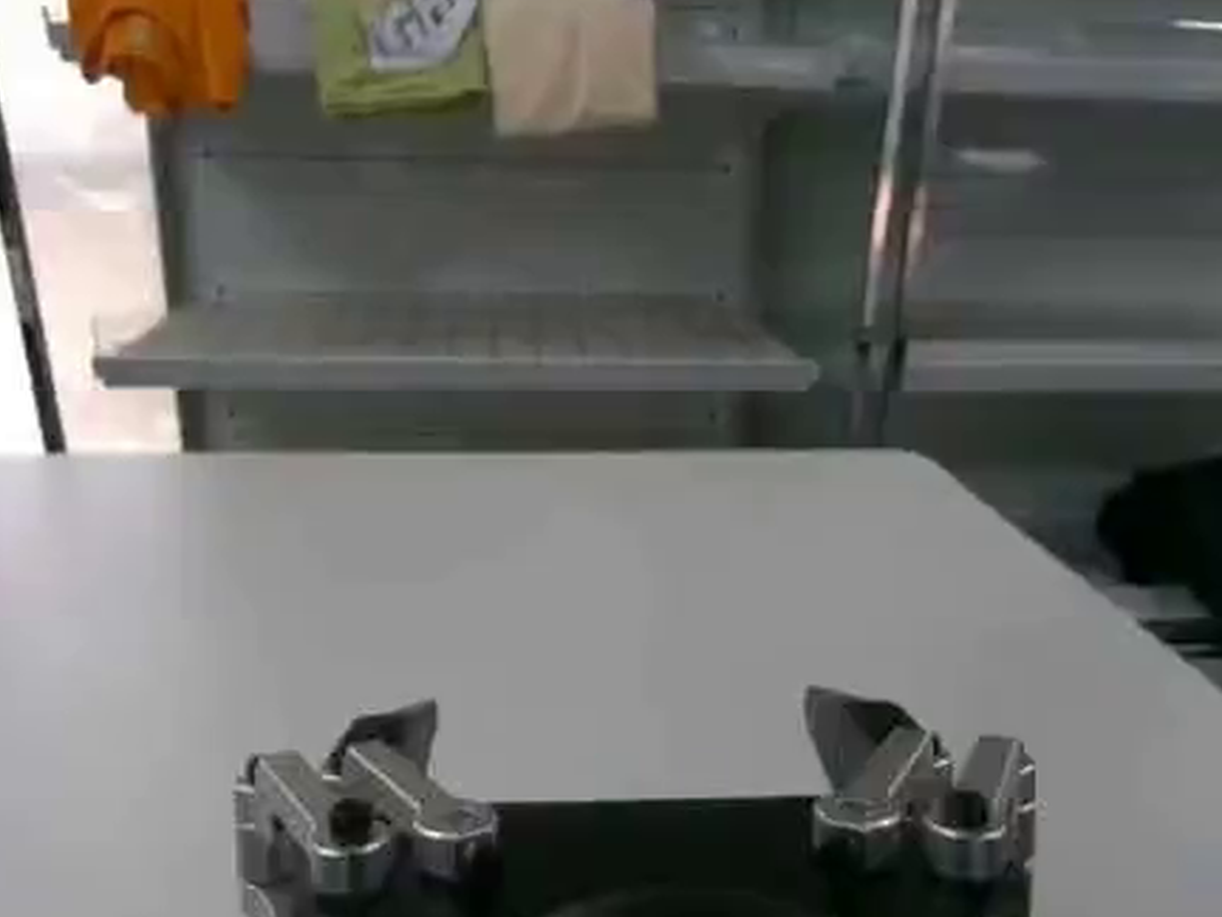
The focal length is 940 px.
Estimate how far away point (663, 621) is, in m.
0.45
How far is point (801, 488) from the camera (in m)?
0.62
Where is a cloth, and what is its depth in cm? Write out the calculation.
Location: (572, 32)
Edge pixels: (491, 60), (655, 55)
Span in pixels = √((655 − 491)² + (60 − 55)²) = 164 px
True span ≈ 18.6 cm
Depth = focal length × true span / span in pixels = 940 × 18.6 / 164 = 106.6 cm
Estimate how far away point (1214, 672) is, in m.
1.28
